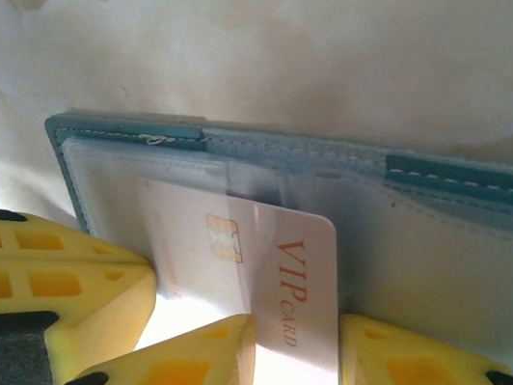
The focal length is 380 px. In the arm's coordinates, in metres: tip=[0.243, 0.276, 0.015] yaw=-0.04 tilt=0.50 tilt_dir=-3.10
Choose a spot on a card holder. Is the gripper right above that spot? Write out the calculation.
Card holder: pixel (495, 275)
Going straight down, the gripper lands at: (297, 331)
Gap right in the picture ≈ 0.038 m
Gap up in the picture ≈ 0.029 m
Picture right, in the arm's axes = (cos(yaw), sin(yaw)) = (cos(-0.04), sin(-0.04)) = (0.999, -0.040)
Picture up, in the arm's axes = (-sin(yaw), cos(yaw)) = (0.040, 0.999)
Move = gap right × picture right + gap up × picture up = 0.038 × (0.999, -0.040) + 0.029 × (0.040, 0.999) = (0.039, 0.027) m
Goal = tip + move = (0.243, 0.276) + (0.039, 0.027) = (0.282, 0.303) m
Length of the move = √(0.039² + 0.027²) = 0.047 m
Lined up (within 0.02 m)? 0.047 ≥ 0.02, so no
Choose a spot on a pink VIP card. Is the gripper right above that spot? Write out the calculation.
Pink VIP card: pixel (233, 256)
Going straight down, the gripper lands at: (297, 331)
Gap right in the picture ≈ -0.015 m
Gap up in the picture ≈ 0.019 m
Picture right, in the arm's axes = (cos(yaw), sin(yaw)) = (cos(-0.04), sin(-0.04)) = (0.999, -0.040)
Picture up, in the arm's axes = (-sin(yaw), cos(yaw)) = (0.040, 0.999)
Move = gap right × picture right + gap up × picture up = -0.015 × (0.999, -0.040) + 0.019 × (0.040, 0.999) = (-0.014, 0.020) m
Goal = tip + move = (0.243, 0.276) + (-0.014, 0.020) = (0.229, 0.296) m
Length of the move = √((-0.014)² + 0.020²) = 0.024 m
Lined up (within 0.02 m)? 0.024 ≥ 0.02, so no
